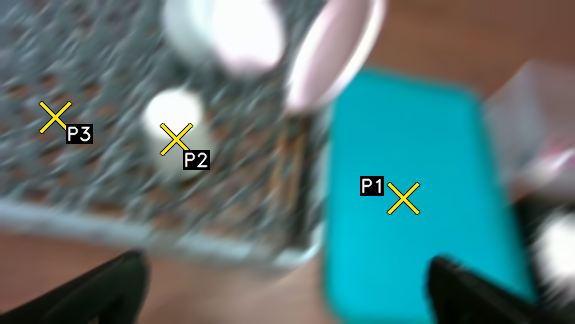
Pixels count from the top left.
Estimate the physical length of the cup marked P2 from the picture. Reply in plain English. It measures roughly 10.9 cm.
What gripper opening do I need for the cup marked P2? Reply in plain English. roughly 6.7 cm
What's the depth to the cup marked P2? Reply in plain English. Approximately 30.1 cm.
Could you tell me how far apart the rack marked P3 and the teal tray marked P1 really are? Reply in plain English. 50.8 cm
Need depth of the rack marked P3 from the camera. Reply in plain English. Looks like 38.2 cm.
